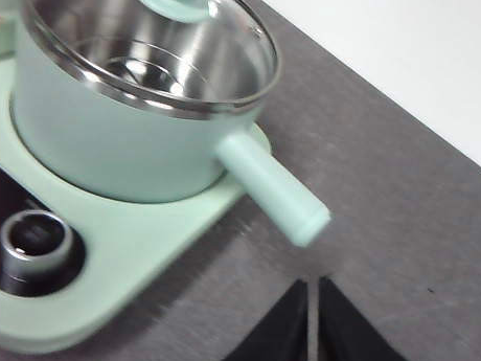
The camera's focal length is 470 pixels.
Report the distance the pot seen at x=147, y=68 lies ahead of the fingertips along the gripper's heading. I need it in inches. 10.0
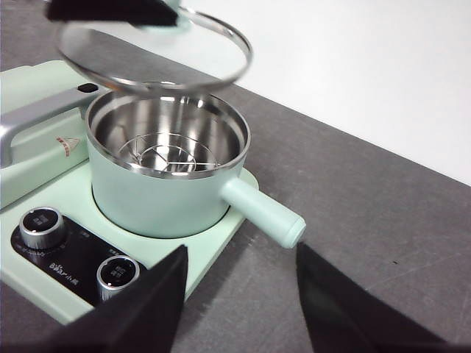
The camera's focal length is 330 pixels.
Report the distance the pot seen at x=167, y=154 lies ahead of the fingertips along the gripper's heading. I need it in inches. 10.0
